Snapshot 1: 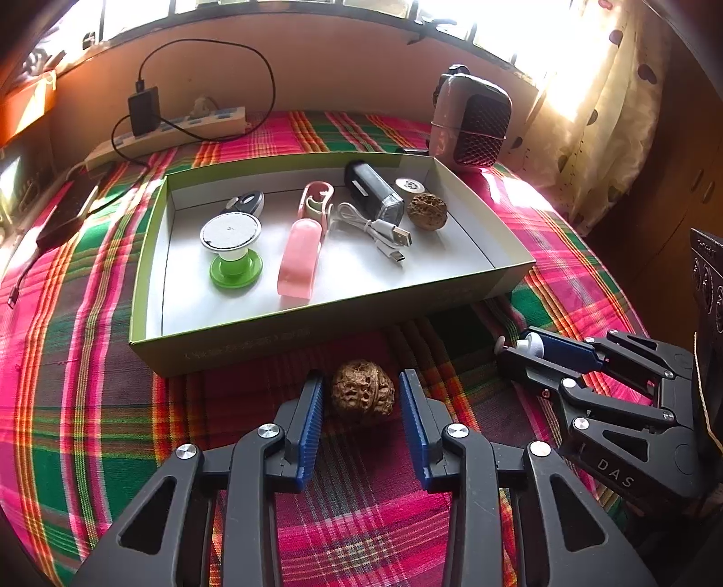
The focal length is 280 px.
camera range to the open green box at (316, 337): 5.2 in.
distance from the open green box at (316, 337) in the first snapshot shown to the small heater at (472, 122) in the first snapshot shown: 11.7 in.
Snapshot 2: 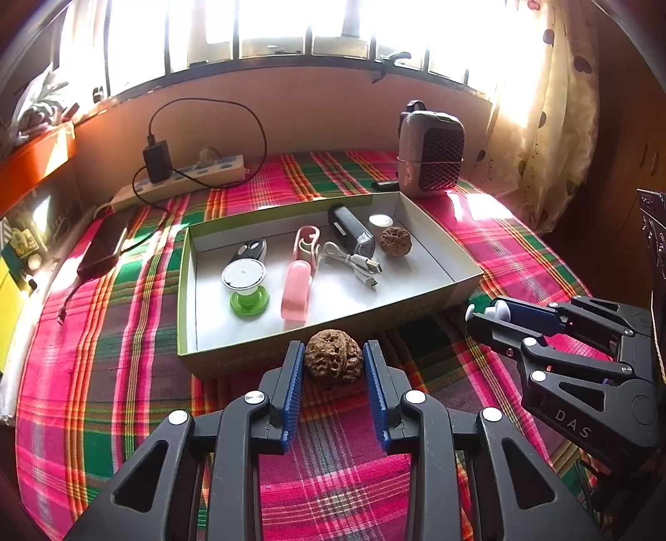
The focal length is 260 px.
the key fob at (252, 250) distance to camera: 8.6 in.
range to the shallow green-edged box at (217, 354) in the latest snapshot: 5.4 in.
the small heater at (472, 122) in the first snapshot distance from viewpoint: 9.9 in.
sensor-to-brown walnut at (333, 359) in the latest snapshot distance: 4.2 in.
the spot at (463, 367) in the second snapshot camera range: 6.7 in.
